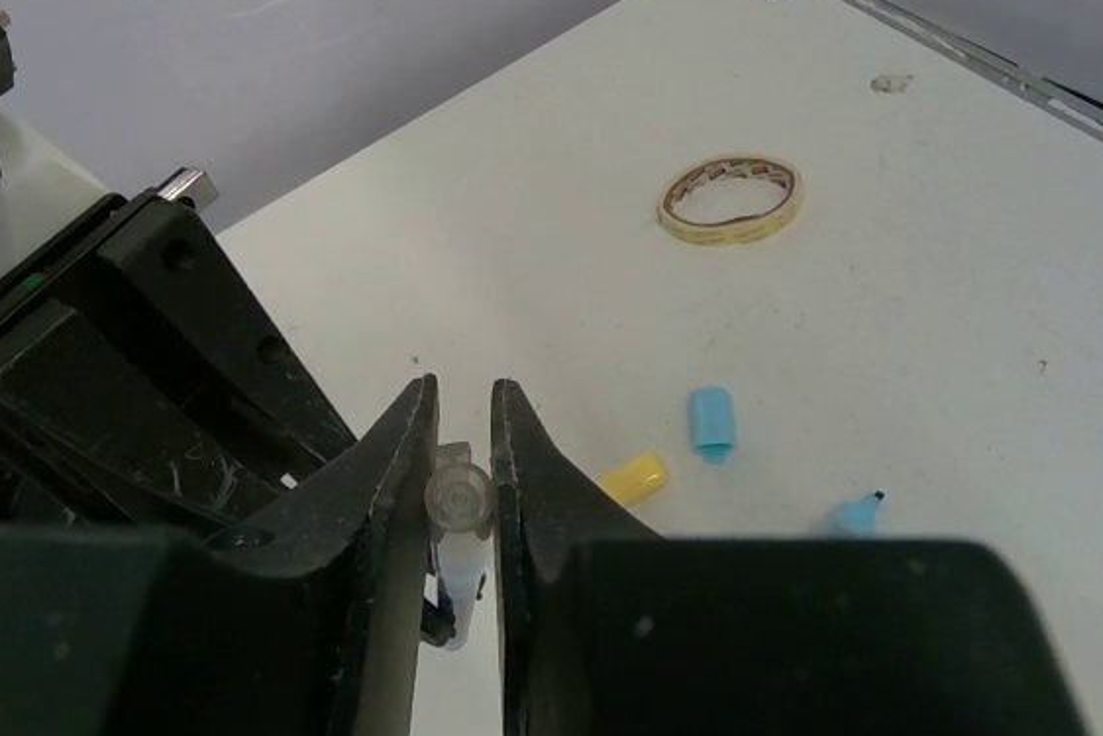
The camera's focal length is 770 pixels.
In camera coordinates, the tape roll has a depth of 21.9 in.
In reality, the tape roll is 4.0 in wide.
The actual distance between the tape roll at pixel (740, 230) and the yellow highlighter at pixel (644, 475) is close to 7.9 in.
